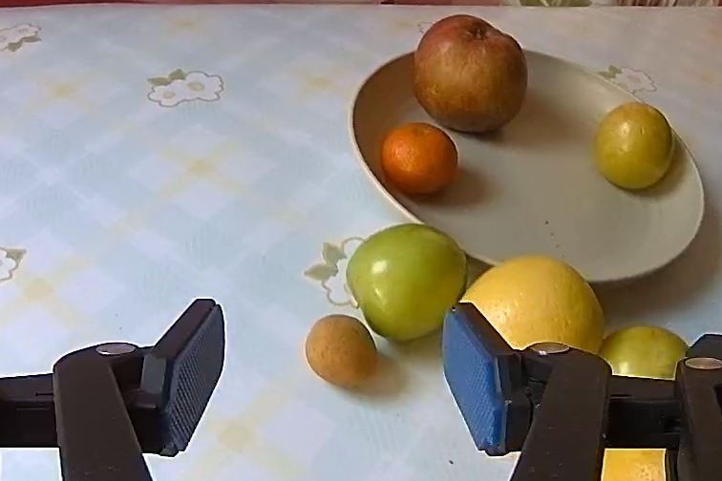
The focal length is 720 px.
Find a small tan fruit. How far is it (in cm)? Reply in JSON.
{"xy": [340, 349], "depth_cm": 25.8}
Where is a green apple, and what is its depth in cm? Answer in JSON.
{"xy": [407, 281], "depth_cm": 26.6}
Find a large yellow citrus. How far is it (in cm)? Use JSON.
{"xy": [536, 302], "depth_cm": 24.4}
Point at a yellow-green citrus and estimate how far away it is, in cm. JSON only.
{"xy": [633, 144], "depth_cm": 35.7}
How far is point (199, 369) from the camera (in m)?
0.118
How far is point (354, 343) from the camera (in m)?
0.260
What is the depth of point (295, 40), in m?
0.472
